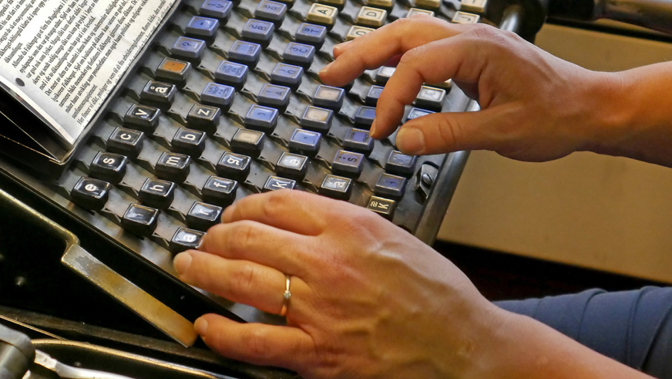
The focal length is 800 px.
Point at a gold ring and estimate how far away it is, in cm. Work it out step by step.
Position in the image: (285, 296)
Endpoints: (283, 316), (288, 275)
Apparent span = sqrt((288 - 283)^2 + (316 - 275)^2) = 41 px
Actual span: about 1.9 cm
Depth = focal length * actual span / apparent span = 800 * 1.9 / 41 = 37.1 cm
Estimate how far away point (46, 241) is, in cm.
37.6
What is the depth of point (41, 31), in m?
0.391
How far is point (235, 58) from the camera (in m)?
0.448
